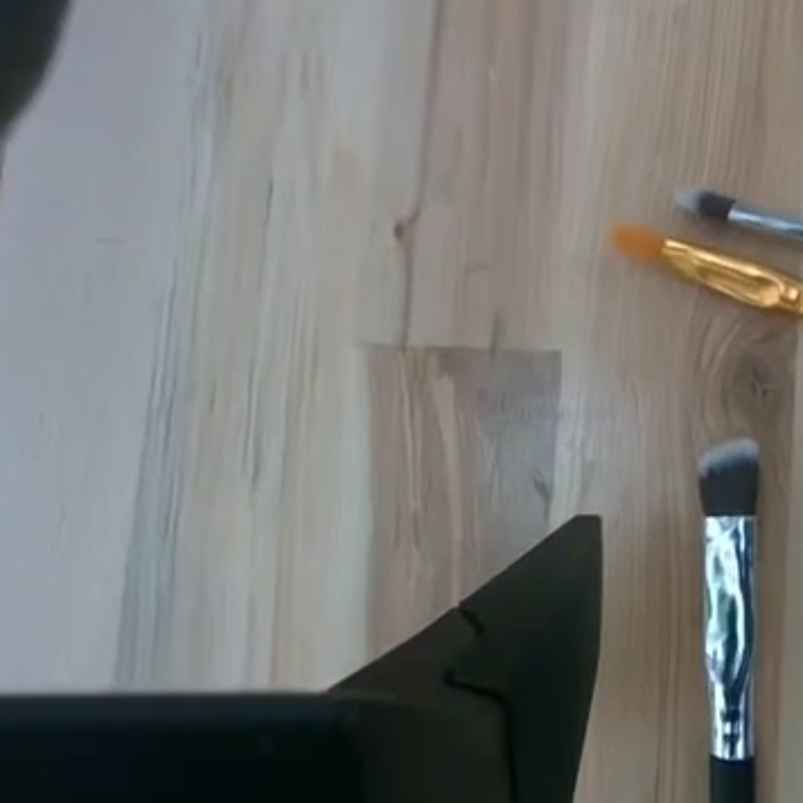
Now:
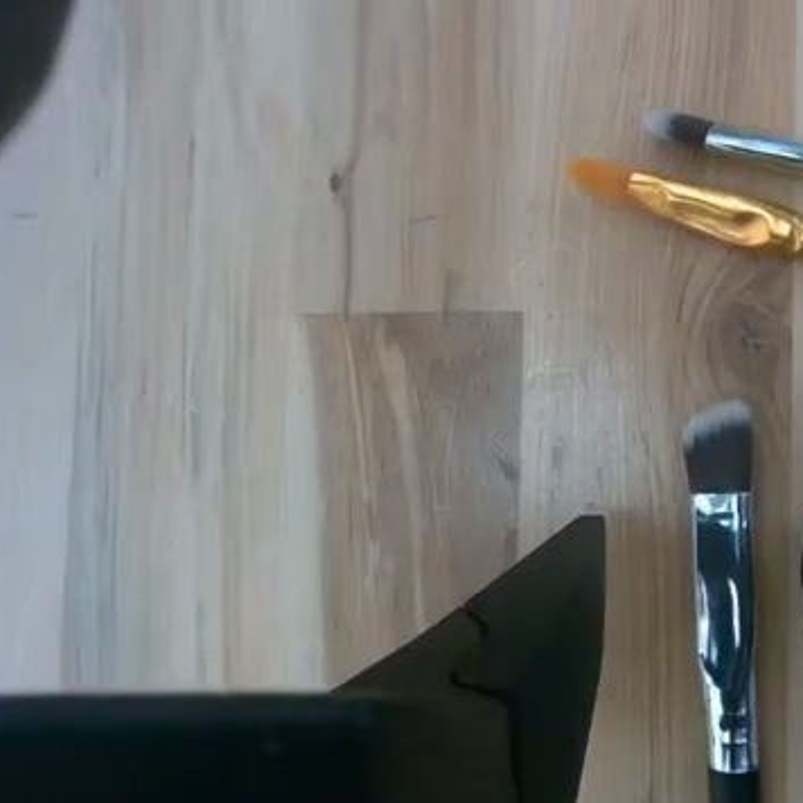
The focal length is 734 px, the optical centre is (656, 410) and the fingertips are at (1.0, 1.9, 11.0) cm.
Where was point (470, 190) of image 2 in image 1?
[520, 246]
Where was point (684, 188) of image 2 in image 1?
[708, 254]
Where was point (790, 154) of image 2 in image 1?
[799, 231]
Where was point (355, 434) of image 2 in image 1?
[405, 452]
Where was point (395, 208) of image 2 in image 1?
[452, 257]
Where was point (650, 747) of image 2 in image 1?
[658, 735]
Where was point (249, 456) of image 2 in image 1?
[306, 470]
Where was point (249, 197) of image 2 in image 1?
[320, 238]
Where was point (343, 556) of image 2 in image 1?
[388, 562]
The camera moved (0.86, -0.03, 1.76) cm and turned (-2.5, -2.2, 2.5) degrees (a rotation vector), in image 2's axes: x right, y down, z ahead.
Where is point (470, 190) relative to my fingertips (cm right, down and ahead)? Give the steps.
In image 1: (520, 246)
Lens distortion: small
Without the rotation = (520, 246) rotated by (2.5, 2.2, -2.5) degrees = (540, 219)
Disparity in x = 540 - 470 = 70 px
Pixels from centre = 540 - 656 = -116 px
Depth = (focal length · move right - pixels from centre · move ahead) / disparity = (734 · 0.86 - (-116) · 1.76) / 70 = (631.24 - (-204.16)) / 70 = 835.4 / 70 = 11.9 cm
Right of the camera = (x - centre x) · depth / focal length = (470 - 656) · 11.9 / 734 = -3.0 cm
Down from the camera = (y - centre y) · depth / focal length = (190 - 410) · 11.9 / 734 = -3.6 cm
Offset = (right, down, depth) - fingertips = (-3.0, -3.6, 11.9) - (1.0, 1.9, 11.0) = (-4.0, -5.5, 0.9) cm
If I closed now, would that point be between the fingertips? no
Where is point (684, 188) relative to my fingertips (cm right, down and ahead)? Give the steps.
In image 1: (708, 254)
Lens distortion: small
Without the rotation = (708, 254) rotated by (2.5, 2.2, -2.5) degrees = (729, 217)
Disparity in x = 729 - 684 = 45 px
Pixels from centre = 729 - 656 = 73 px
Depth = (focal length · move right - pixels from centre · move ahead) / disparity = (734 · 0.86 - 73 · 1.76) / 45 = (631.24 - 128.48) / 45 = 502.76 / 45 = 11.2 cm
Right of the camera = (x - centre x) · depth / focal length = (684 - 656) · 11.2 / 734 = 0.4 cm
Down from the camera = (y - centre y) · depth / focal length = (188 - 410) · 11.2 / 734 = -3.4 cm
Offset = (right, down, depth) - fingertips = (0.4, -3.4, 11.2) - (1.0, 1.9, 11.0) = (-0.6, -5.3, 0.2) cm
If I closed now, would that point be between the fingertips? no
